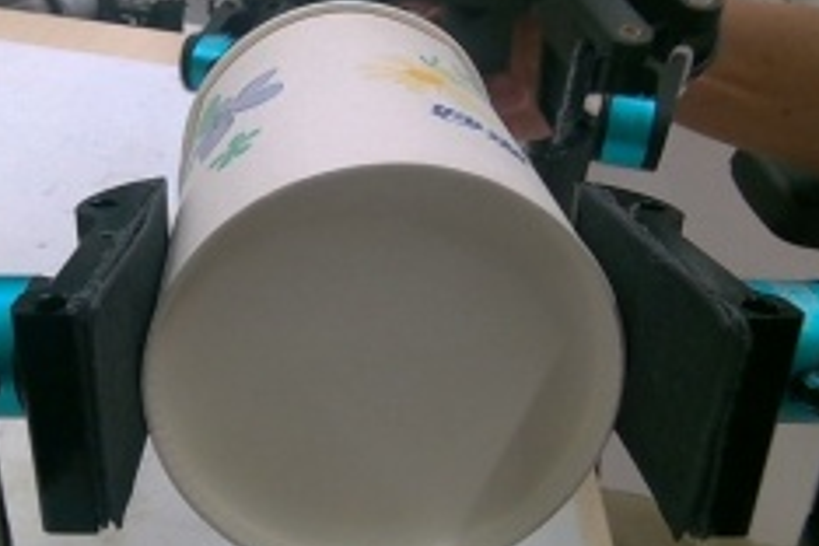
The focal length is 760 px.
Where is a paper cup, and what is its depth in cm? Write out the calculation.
Position in the image: (379, 383)
Edges: (170, 258), (617, 343)
Size in pixels = √((617 - 170)² + (343 - 258)²) = 455 px
Real size ≈ 4.7 cm
Distance from the camera = focal length × real size / size in pixels = 760 × 4.7 / 455 = 7.9 cm
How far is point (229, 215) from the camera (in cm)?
7.7
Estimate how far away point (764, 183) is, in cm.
35.3
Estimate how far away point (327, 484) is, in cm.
8.3
